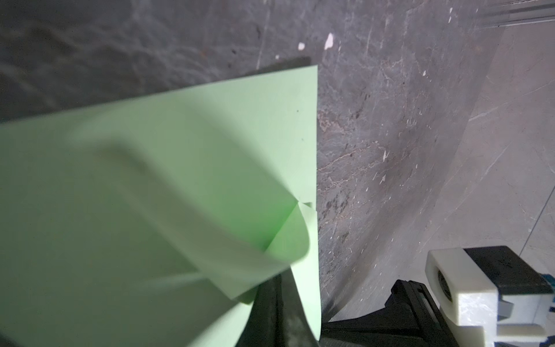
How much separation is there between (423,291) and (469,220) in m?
0.52

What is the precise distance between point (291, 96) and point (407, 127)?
0.15 metres

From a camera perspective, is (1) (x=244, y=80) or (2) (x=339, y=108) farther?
(2) (x=339, y=108)

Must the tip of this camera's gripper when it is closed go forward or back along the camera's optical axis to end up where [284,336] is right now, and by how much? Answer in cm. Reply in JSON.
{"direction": "back", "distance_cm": 4.1}

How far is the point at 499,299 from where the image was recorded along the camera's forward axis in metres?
0.10

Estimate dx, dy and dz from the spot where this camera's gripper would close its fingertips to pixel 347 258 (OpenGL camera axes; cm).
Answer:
(6.2, -2.7, -7.5)

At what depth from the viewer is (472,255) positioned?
12.3cm

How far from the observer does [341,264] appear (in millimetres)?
164

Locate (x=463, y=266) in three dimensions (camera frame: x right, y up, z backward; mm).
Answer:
(115, -59, -119)

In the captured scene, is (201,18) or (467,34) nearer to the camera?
(201,18)

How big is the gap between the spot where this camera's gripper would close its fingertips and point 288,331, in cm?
4.0

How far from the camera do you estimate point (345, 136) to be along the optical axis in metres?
0.11

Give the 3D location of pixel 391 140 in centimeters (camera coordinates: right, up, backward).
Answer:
(9.2, 1.7, -15.6)

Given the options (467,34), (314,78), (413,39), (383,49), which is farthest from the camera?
(467,34)

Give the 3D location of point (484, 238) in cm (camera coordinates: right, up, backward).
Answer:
(54.4, -18.3, -50.7)

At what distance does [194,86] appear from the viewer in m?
0.05

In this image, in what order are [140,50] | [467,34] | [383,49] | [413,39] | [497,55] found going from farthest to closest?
1. [497,55]
2. [467,34]
3. [413,39]
4. [383,49]
5. [140,50]

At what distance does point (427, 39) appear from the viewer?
0.480 feet

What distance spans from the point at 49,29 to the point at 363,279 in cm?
28.4

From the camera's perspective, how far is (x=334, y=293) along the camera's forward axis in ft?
0.57

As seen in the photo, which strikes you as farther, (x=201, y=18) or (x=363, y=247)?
(x=363, y=247)

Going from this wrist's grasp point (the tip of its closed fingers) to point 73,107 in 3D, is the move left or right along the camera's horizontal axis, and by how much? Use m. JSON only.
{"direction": "left", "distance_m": 0.038}

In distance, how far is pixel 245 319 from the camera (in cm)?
9.2

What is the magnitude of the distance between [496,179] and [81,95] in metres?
0.75

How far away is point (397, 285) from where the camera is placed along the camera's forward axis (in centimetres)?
18.9

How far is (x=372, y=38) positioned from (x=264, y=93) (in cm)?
7.2

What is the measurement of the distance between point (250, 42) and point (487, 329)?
186 millimetres
